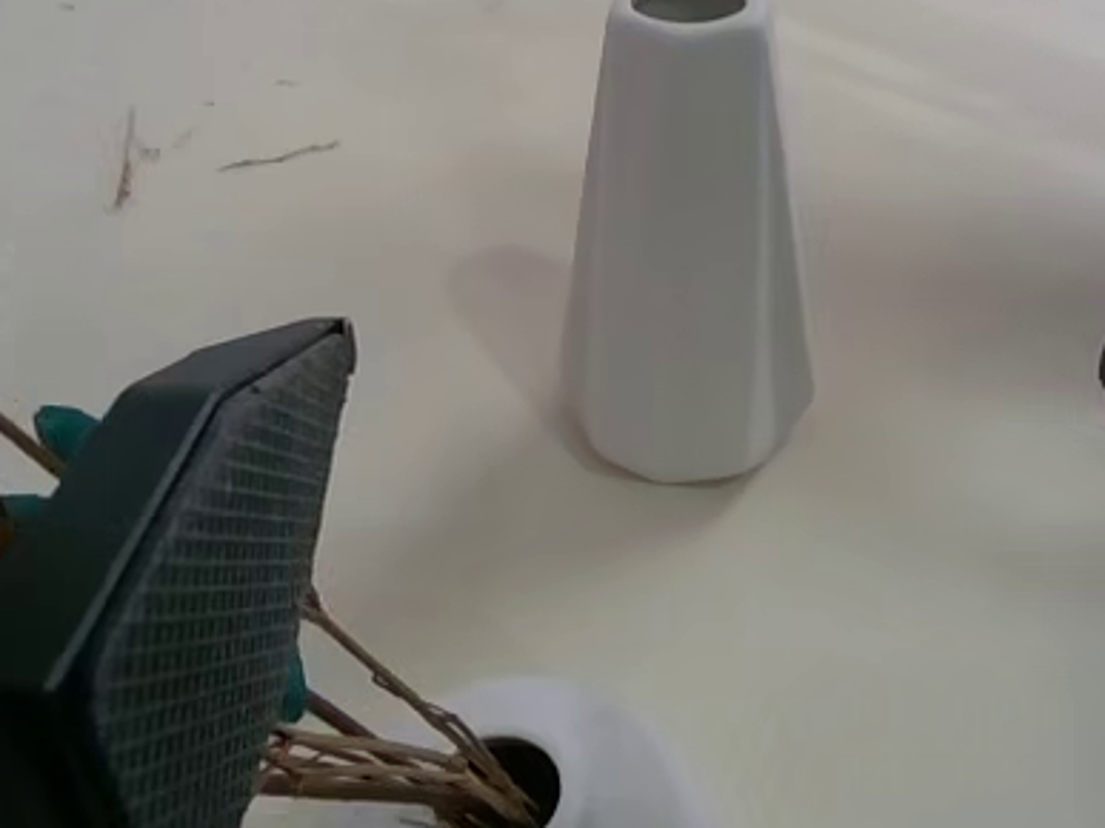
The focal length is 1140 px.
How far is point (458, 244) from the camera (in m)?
0.429
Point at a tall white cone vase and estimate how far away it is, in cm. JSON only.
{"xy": [689, 372], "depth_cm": 31.0}
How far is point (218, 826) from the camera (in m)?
0.073
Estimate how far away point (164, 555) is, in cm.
6.6
